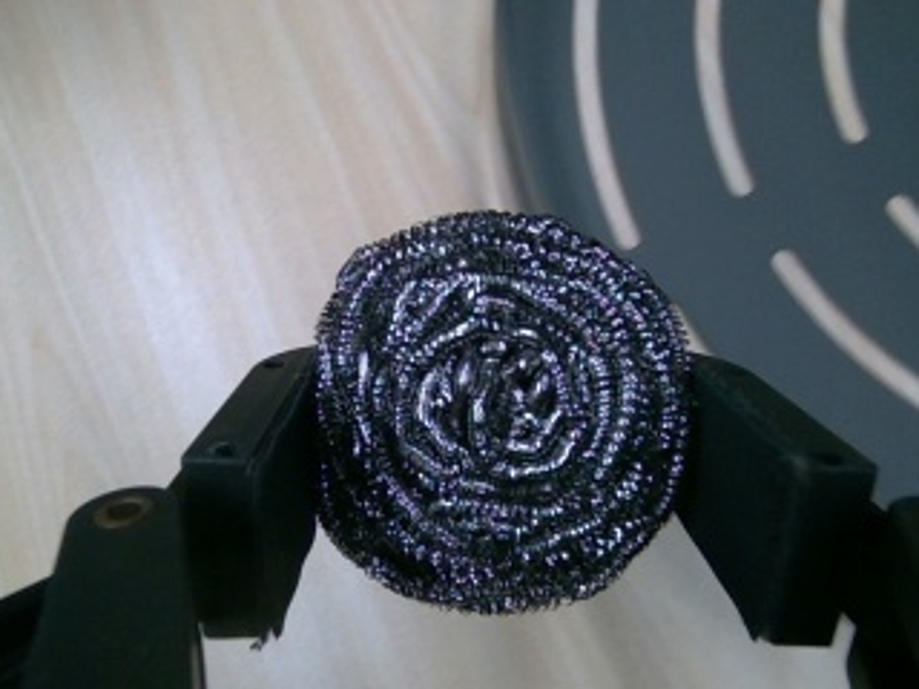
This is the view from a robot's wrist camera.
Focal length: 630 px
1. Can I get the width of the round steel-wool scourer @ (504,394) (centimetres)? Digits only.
4
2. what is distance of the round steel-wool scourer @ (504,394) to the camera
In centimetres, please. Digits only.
7
